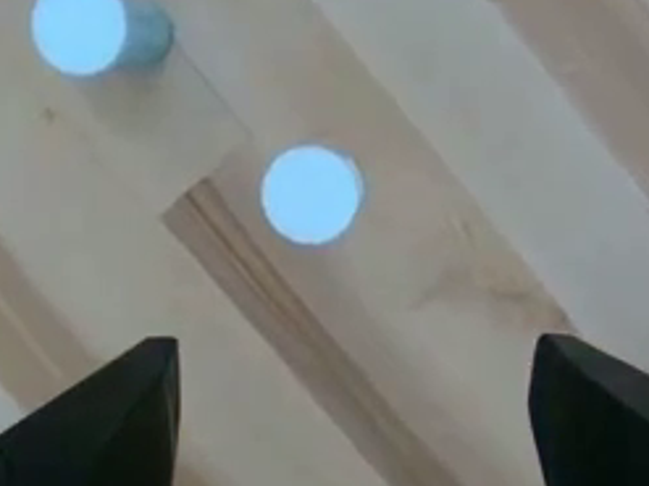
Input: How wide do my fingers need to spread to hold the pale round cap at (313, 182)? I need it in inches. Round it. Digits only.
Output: 1
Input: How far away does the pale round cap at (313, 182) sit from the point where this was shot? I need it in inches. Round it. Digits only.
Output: 9
